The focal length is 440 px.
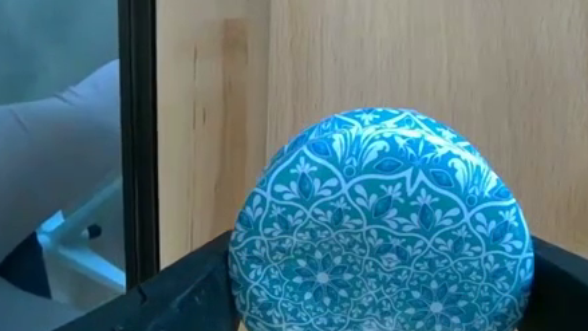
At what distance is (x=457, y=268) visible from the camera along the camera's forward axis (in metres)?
0.076

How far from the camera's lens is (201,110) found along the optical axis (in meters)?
0.214

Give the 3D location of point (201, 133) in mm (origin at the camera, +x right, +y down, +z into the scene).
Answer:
(-44, -15, 216)

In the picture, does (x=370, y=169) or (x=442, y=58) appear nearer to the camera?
(x=370, y=169)

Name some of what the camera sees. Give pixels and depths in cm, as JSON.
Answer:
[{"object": "light blue holder", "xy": [381, 252], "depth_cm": 7.8}, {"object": "worktop", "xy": [438, 38], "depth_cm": 13.1}]

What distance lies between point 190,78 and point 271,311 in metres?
0.153

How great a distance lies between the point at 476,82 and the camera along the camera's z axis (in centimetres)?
12.8

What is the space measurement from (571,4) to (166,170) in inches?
7.34

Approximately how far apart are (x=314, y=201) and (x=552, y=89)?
0.088m

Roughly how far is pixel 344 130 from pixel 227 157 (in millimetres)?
140

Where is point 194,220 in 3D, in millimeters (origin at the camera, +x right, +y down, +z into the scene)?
(-49, 27, 223)

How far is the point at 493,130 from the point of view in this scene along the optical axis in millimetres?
128

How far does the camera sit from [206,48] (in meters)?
0.209

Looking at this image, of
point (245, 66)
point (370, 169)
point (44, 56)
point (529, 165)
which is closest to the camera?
point (370, 169)

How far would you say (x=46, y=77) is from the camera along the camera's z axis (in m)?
1.220

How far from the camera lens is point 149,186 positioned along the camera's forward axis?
0.233m

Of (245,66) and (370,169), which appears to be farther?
(245,66)

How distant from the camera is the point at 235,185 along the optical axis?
0.211m
